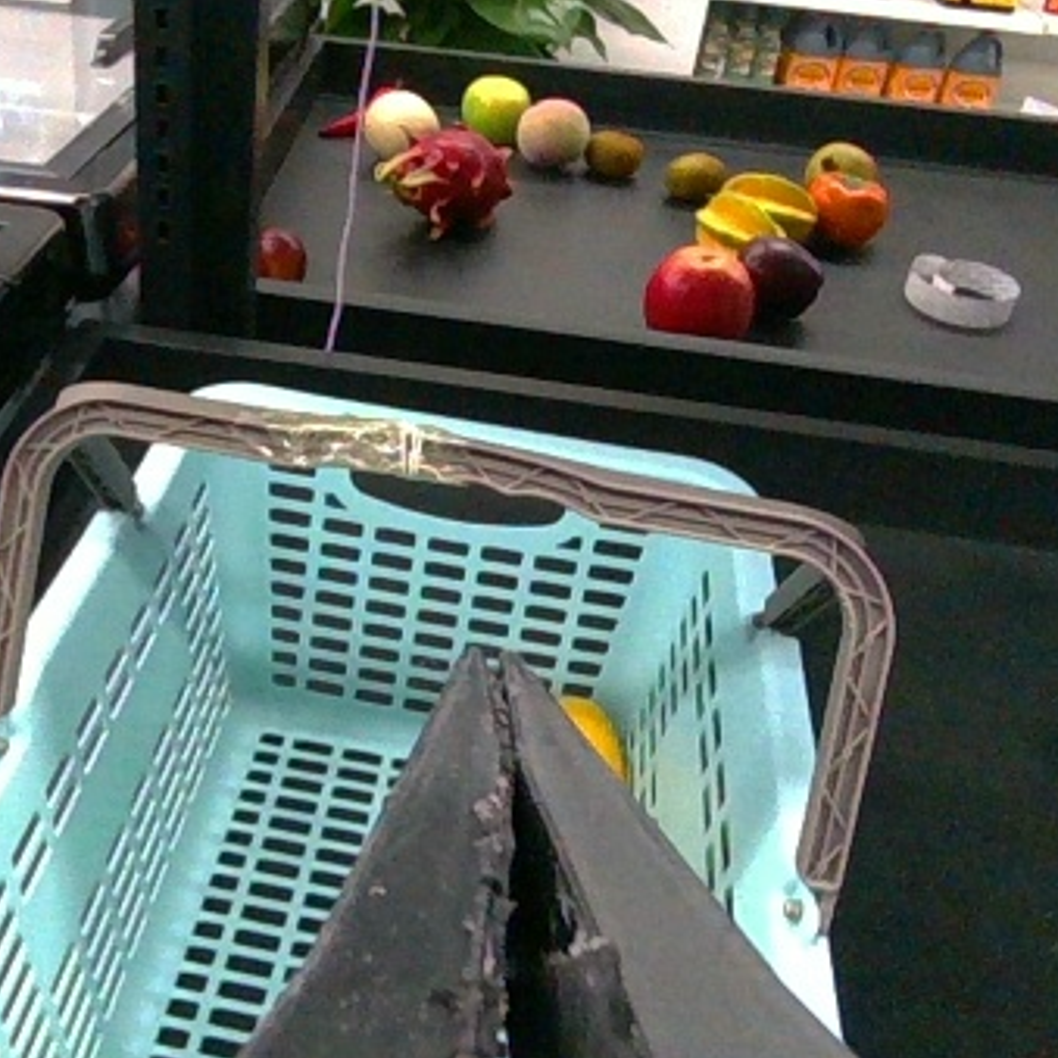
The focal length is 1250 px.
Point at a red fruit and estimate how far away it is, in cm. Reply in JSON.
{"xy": [703, 294], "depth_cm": 112.3}
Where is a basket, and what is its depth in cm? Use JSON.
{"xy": [113, 891], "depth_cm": 54.3}
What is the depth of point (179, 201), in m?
0.898
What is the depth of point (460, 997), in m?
0.064
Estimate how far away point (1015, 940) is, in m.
0.629
